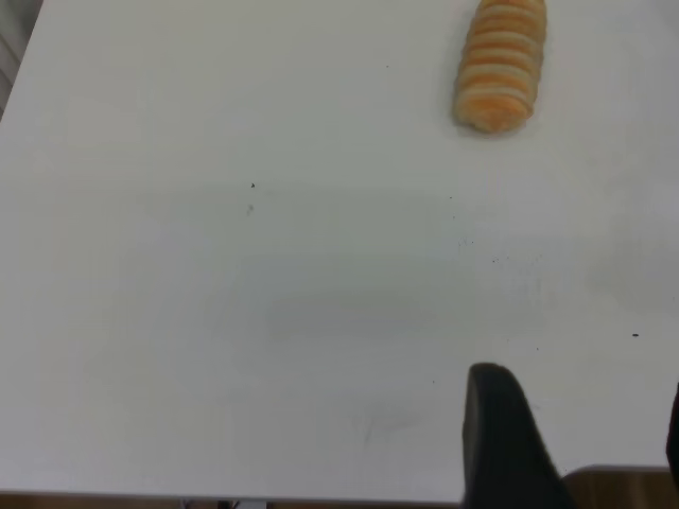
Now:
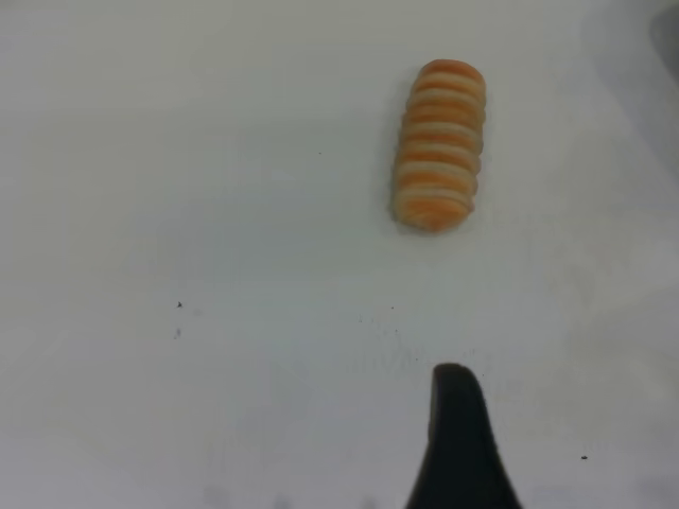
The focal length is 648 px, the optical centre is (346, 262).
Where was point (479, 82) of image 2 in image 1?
[540, 3]
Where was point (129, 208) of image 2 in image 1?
[211, 105]
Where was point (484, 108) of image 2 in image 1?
[545, 28]
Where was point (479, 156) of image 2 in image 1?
[539, 67]
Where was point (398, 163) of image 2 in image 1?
[461, 71]
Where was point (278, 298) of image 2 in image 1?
[344, 185]
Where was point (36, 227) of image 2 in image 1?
[128, 117]
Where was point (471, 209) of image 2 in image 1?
[531, 113]
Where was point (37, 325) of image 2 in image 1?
[125, 196]
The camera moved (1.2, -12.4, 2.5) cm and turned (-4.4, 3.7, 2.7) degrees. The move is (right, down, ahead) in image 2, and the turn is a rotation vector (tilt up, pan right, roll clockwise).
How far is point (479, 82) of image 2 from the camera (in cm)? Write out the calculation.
Match in image 1: (540, 3)
Lens distortion: small
With the camera's turn undone = (540, 3) rotated by (4.4, -3.7, -2.7) degrees = (487, -60)
Disparity in y = -60 − 82 = -142 px
Pixels from centre = -60 − 262 = -322 px
Depth = (focal length × move down − pixels from centre × move ahead) ÷ disparity = (648 × (-12.4) − (-322) × 2.5) ÷ (-142) = (-8035.2 − (-805)) ÷ (-142) = -7230.2 ÷ (-142) = 50.9 cm
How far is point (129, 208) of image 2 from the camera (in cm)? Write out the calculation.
Match in image 1: (211, 105)
Lens distortion: small
With the camera's turn undone = (211, 105) rotated by (4.4, -3.7, -2.7) degrees = (154, 56)
Disparity in y = 56 − 208 = -152 px
Pixels from centre = 56 − 262 = -206 px
Depth = (focal length × move down − pixels from centre × move ahead) ÷ disparity = (648 × (-12.4) − (-206) × 2.5) ÷ (-152) = (-8035.2 − (-515)) ÷ (-152) = -7520.2 ÷ (-152) = 49.5 cm
